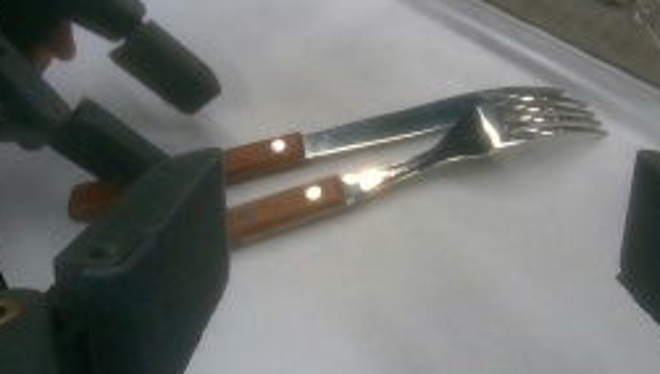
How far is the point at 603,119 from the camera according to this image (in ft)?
0.713

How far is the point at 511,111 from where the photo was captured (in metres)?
0.214

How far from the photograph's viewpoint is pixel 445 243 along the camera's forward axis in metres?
0.202

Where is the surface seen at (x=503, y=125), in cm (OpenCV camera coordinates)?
(6.5, -2.3, 20.9)

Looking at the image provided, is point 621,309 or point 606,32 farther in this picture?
point 606,32

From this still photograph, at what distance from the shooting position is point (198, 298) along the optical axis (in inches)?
3.47

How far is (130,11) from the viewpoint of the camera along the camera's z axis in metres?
0.226

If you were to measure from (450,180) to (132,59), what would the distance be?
5.39 inches

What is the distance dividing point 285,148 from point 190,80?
50 mm

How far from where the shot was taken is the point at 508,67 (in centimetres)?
24.5

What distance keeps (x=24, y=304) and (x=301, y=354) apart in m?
0.134

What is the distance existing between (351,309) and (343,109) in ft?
0.307

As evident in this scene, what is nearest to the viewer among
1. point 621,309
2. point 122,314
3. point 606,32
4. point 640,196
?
point 122,314

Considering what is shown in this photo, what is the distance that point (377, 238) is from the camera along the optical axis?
0.686ft

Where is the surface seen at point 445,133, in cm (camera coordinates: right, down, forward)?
(4.7, -2.2, 22.9)

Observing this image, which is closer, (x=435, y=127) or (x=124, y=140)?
(x=124, y=140)

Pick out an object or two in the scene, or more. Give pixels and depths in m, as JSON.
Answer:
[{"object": "fork", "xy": [408, 172], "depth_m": 0.219}, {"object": "knife", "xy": [382, 133], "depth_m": 0.233}]

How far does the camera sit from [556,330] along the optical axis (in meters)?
0.176
